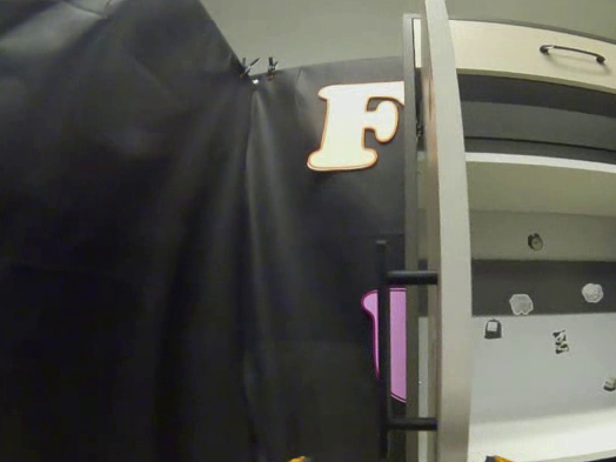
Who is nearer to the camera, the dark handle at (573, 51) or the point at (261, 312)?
The dark handle at (573, 51)
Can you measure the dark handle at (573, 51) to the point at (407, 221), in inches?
17.4 inches
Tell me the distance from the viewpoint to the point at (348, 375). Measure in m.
0.777 metres
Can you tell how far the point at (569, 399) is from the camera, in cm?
53.8 centimetres
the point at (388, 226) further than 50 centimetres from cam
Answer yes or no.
Yes
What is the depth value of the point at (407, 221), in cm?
40.8 centimetres
